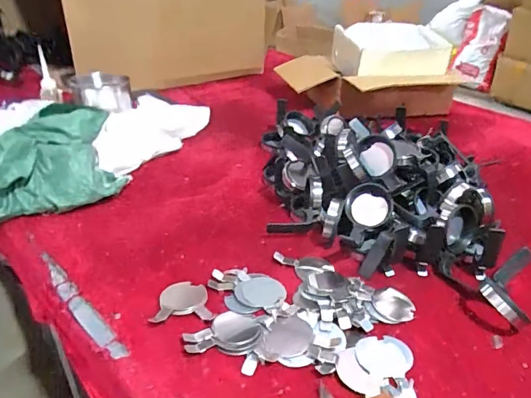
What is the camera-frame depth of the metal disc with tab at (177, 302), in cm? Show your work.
Opposite edges: (148, 320), (214, 317)
Actual size across the view ~ 8.3 cm
Size in the image = sqrt((214 - 148)**2 + (320 - 317)**2) = 66 px
Focal length ~ 430 px
Distance = focal length * actual size / size in the image = 430 * 8.3 / 66 = 54.1 cm
